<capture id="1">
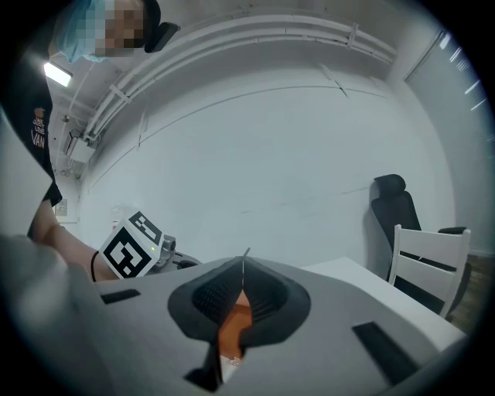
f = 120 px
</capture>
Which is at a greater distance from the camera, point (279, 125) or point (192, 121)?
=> point (192, 121)
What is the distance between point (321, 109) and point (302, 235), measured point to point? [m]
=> 1.090m
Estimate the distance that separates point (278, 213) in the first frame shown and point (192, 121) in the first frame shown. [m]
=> 1.195m
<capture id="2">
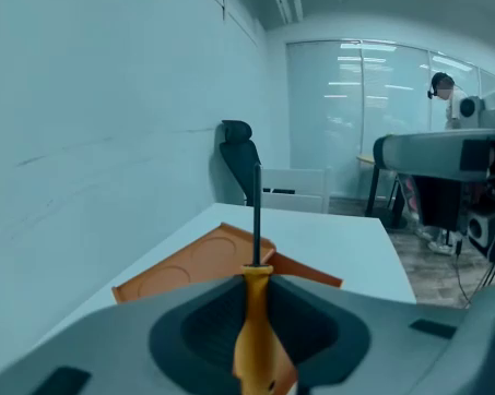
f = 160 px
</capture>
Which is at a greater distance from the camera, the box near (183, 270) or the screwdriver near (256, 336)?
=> the box
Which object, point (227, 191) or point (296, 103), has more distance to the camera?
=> point (296, 103)
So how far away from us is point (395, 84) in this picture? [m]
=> 1.550m
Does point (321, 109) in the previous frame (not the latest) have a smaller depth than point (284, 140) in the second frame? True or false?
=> true
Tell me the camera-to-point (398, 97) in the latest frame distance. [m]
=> 1.602m
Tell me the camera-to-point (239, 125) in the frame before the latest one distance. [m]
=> 0.894m
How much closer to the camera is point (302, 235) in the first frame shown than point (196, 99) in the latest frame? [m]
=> 0.153m
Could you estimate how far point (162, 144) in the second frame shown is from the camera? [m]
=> 0.711m
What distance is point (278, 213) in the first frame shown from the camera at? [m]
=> 0.771m
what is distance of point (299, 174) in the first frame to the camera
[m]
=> 0.773m
